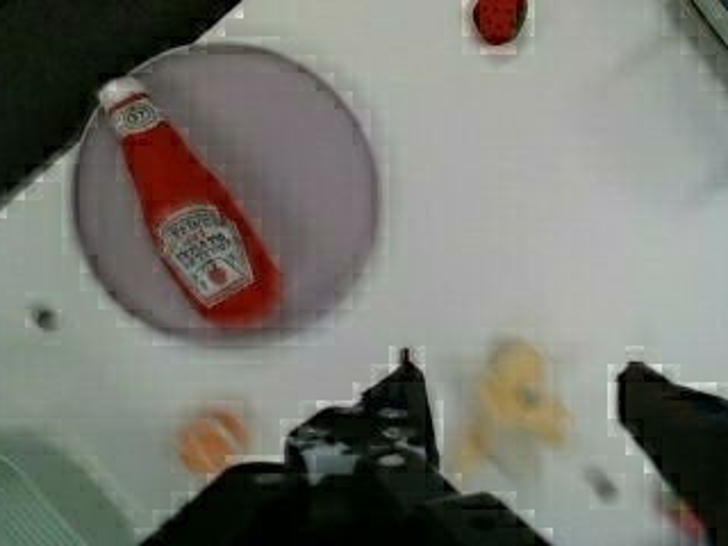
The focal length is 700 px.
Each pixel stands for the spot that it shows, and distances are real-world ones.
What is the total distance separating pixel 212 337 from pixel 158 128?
174mm

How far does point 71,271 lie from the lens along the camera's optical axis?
23.12 inches

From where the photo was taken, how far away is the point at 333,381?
0.59 meters

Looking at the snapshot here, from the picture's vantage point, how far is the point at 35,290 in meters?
0.59

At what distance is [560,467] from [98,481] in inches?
15.19

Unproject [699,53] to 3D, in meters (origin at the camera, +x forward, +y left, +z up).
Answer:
(0.575, -0.279, 0.183)

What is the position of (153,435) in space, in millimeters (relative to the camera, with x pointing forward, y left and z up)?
(594, 175, -135)

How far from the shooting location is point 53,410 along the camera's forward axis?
592 mm

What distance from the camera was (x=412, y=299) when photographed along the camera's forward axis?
587 millimetres

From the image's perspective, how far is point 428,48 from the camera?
580 mm

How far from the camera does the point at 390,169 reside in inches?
23.06

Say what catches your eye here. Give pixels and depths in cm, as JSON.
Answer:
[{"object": "blurred banana", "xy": [517, 399], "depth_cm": 59.0}]

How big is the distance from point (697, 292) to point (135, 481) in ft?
1.63

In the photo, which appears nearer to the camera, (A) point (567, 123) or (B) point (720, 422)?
(B) point (720, 422)

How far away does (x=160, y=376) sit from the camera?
592 mm

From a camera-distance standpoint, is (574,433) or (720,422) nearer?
(720,422)

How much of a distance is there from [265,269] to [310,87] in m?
0.16
